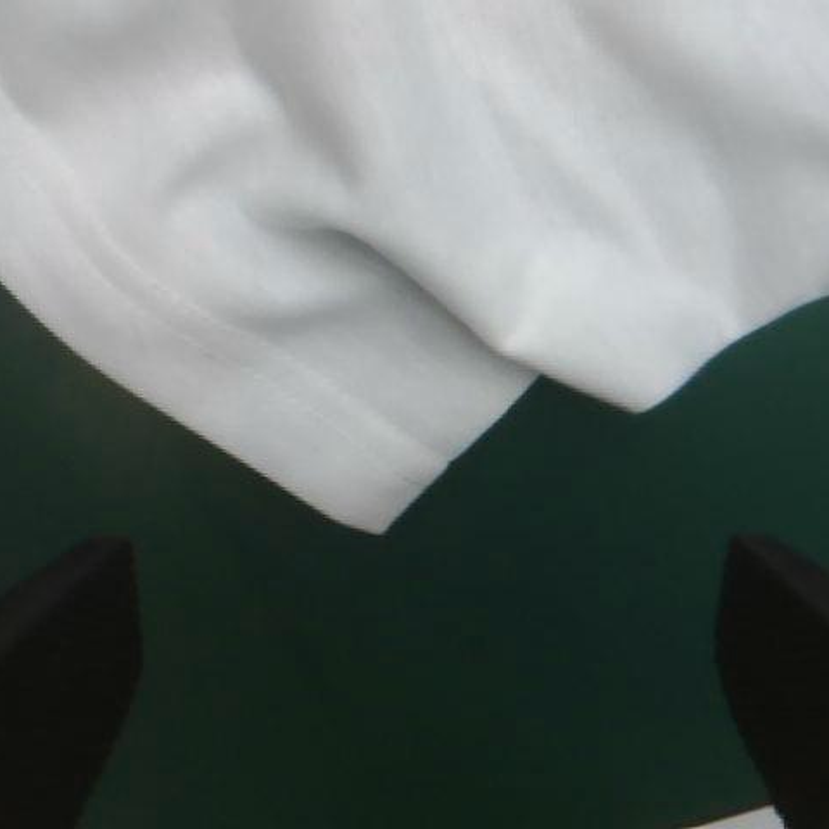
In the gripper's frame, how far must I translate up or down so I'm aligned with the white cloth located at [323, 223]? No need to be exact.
For the arm to point straight at the white cloth located at [323, 223], its up/down shift in the end effector's frame is 0.04 m up.
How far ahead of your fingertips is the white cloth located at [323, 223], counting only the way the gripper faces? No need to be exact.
The white cloth located at [323, 223] is 0.05 m ahead.
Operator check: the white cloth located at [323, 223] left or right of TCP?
Left!
